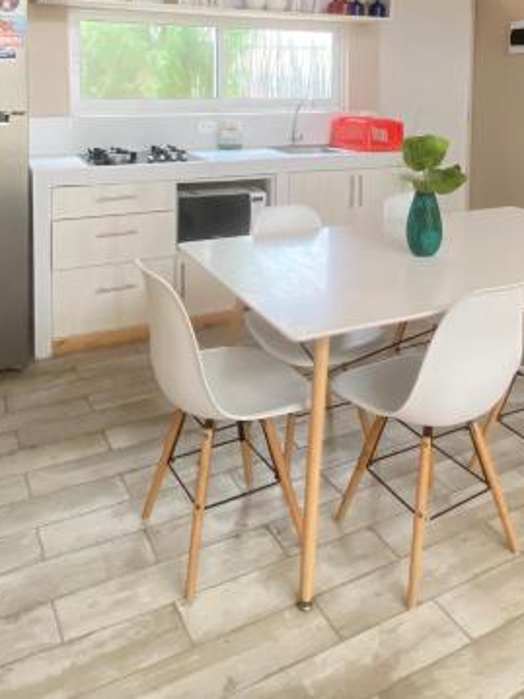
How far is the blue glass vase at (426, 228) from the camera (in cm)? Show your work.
Edges: (424, 191), (424, 257)
Physical size ≈ 21.9 cm
Apparent size = 257 − 191 = 66 px
Focal length ≈ 770 px
Depth = focal length × physical size / apparent size = 770 × 21.9 / 66 = 255.5 cm
